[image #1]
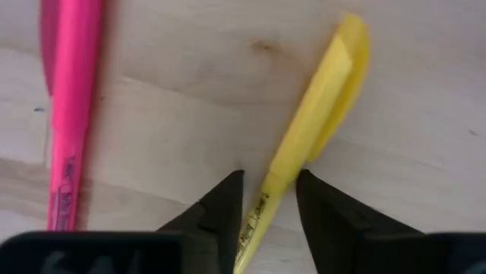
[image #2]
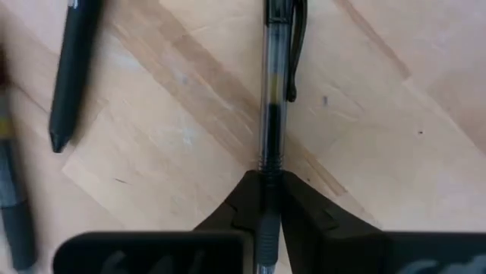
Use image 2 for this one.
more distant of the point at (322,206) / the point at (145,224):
The point at (145,224).
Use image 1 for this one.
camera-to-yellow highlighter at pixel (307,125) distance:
8.1cm.
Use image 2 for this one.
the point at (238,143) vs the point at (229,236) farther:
The point at (238,143).
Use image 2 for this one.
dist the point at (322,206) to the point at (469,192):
6.7cm.
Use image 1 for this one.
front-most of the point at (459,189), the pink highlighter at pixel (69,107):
The pink highlighter at pixel (69,107).
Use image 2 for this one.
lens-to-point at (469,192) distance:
9.2cm.
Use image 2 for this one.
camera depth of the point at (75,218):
10.1cm.
